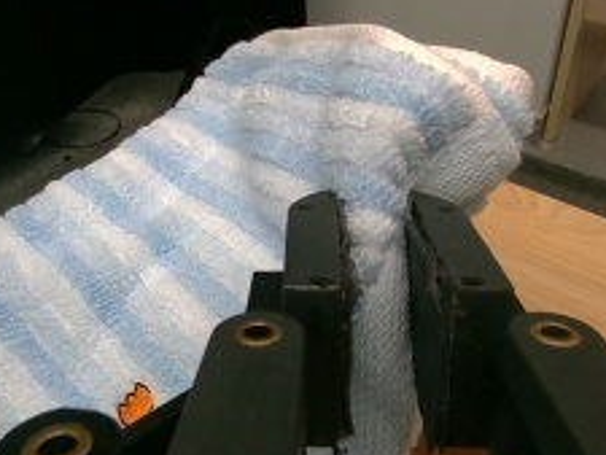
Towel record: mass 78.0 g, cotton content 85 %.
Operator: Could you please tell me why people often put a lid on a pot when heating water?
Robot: A lid traps heat and steam, so the water boils sooner.
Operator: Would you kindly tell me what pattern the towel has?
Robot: The towel has light blue and white stripes.
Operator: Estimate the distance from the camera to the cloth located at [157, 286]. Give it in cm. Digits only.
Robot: 12.5
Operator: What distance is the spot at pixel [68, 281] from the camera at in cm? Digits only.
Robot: 12.3
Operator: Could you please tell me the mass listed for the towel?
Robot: 78.0 g
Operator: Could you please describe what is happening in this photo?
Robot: A black two-fingered gripper is reaching around part of a soft towel, which is raised up in front of the camera. A light wood-coloured surface is visible on the right, and the background on the left is mostly dark.
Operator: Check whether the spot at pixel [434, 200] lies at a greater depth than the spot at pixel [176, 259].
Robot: nope
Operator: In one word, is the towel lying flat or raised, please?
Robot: Raised
